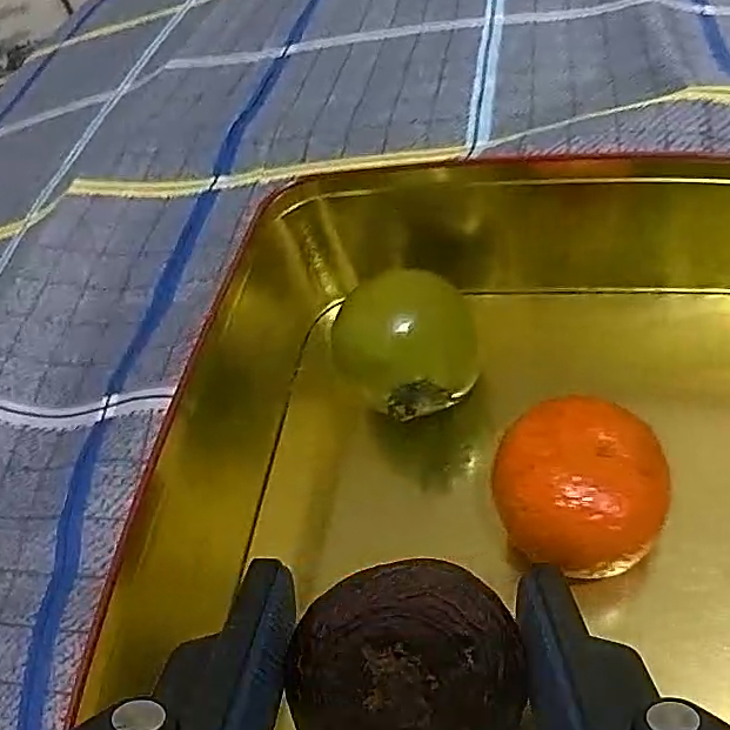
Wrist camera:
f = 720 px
<question>Suppose the lens is sharp at the distance of the green fruit at pixel x=401, y=326. Is the dark brown fruit at pixel x=408, y=676 blurry from being behind the focus or in front of the focus? Format: JSON</question>
<answer>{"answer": "in front of the focus"}</answer>
<question>If the gripper ignored the item closer to the image's top edge, which of the dark brown fruit at pixel x=408, y=676 or the green fruit at pixel x=401, y=326 would it pick? Format: JSON</question>
<answer>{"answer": "the dark brown fruit"}</answer>
<question>Sweeping the orange fruit at pixel x=577, y=475 farther from the dark brown fruit at pixel x=408, y=676: fingers go on which side of the orange fruit at pixel x=577, y=475, right or left, in the camera view? Format: JSON</question>
<answer>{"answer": "left"}</answer>
<question>If the camera image is displayed rotated a half-turn, which side, left or right, would the dark brown fruit at pixel x=408, y=676 be on relative to the orange fruit at pixel x=577, y=475? Format: JSON</question>
<answer>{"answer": "right"}</answer>
